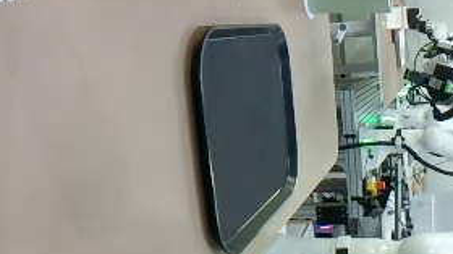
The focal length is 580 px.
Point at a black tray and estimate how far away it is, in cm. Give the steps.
Pixel: (240, 63)
Opposite edges: (236, 26), (255, 237)
Apparent size = sqrt((255 - 236)^2 + (237 - 26)^2) = 212 px
Actual size ≈ 26.6 cm
Distance = focal length * actual size / apparent size = 580 * 26.6 / 212 = 72.8 cm
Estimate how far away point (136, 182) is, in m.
0.484
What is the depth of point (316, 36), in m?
1.038
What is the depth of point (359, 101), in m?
2.812
